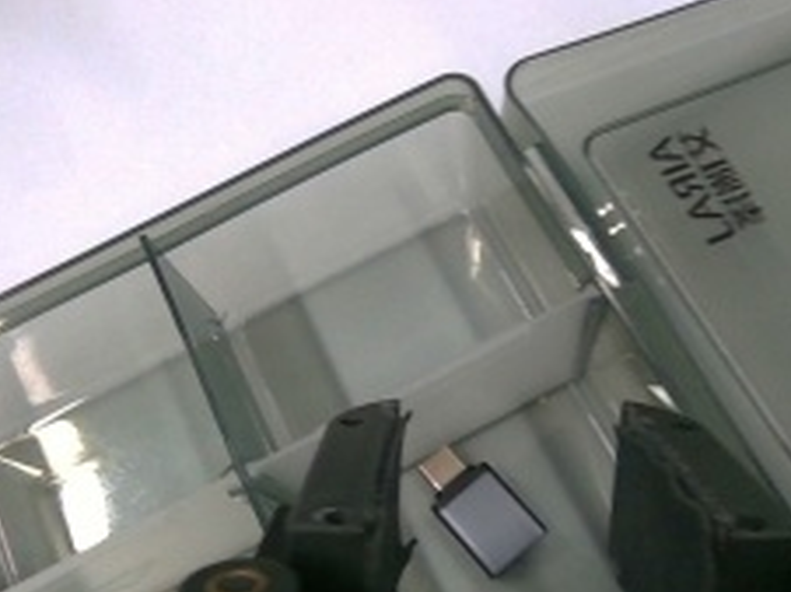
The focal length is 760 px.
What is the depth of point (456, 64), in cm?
18.7
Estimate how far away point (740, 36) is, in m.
0.164
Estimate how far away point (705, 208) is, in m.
0.155
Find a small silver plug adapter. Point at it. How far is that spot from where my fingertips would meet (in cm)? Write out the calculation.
Where the fingertips would meet: pixel (493, 450), depth ≈ 11.2 cm
Small silver plug adapter: pixel (491, 523), depth ≈ 14.6 cm
Ahead = object depth - fingertip depth = 14.6 - 11.2 = 3.4 cm
Right of the fingertips ≈ 0.2 cm
Down from the fingertips ≈ 1.6 cm
Straight-line distance = sqrt(ahead^2 + right^2 + down^2) = sqrt(3.4^2 + 0.2^2 + 1.6^2) = 3.8 cm
